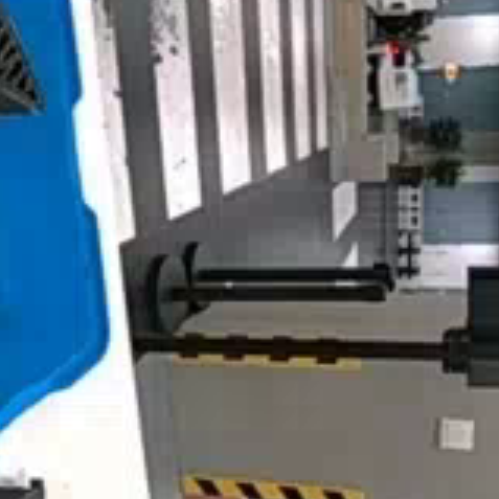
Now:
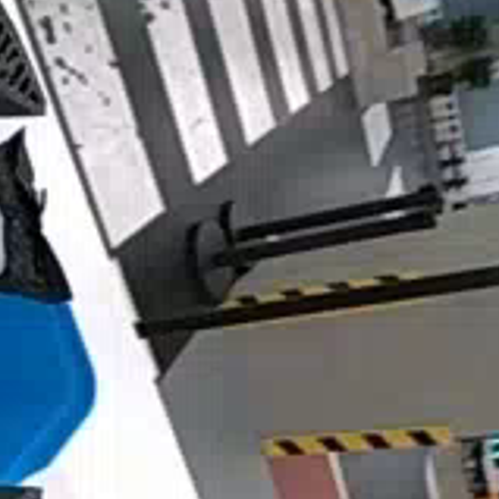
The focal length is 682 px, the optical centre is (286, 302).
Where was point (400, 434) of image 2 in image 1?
[316, 492]
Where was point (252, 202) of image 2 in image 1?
[217, 247]
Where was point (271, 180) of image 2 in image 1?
[238, 231]
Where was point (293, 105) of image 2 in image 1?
[271, 166]
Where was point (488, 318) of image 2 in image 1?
[415, 392]
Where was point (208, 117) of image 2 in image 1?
[192, 160]
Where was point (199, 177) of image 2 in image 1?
[173, 213]
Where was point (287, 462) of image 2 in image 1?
out of view
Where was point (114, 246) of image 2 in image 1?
hidden
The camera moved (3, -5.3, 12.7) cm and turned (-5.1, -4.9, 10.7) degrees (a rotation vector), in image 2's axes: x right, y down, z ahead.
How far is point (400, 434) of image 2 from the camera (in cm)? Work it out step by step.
Same point in image 1: (316, 492)
Lens distortion: small
Corrected for the turn = (316, 492) rotated by (5.1, 4.9, -10.7) degrees = (402, 416)
Shift in y = 416 - 434 = -18 px
Pixels from centre = 416 - 302 = 114 px
Depth = (focal length * move down - pixels from centre * move ahead) / shift = (682 * (-5.3) - 114 * 12.7) / (-18) = (-3614.6 - 1447.8) / (-18) = -5062.4 / (-18) = 281.2 cm
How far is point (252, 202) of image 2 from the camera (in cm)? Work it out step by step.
Same point in image 1: (217, 247)
Lens distortion: small
Corrected for the turn = (217, 247) rotated by (5.1, 4.9, -10.7) degrees = (260, 195)
Shift in x = 260 - 252 = 8 px, too small to triangulate
Depth by eye ≈ 331.5 cm
